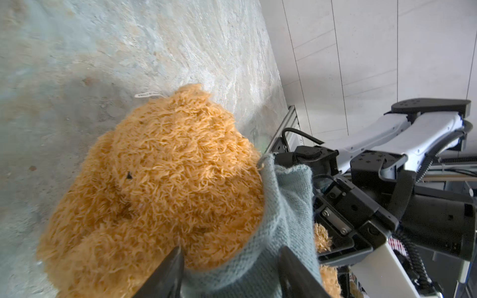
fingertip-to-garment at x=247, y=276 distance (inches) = 0.7
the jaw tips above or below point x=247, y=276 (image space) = above
